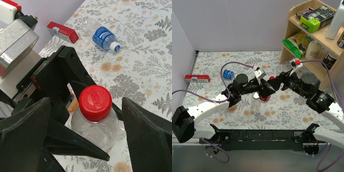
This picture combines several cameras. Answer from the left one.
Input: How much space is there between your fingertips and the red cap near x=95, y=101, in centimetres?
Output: 0.9
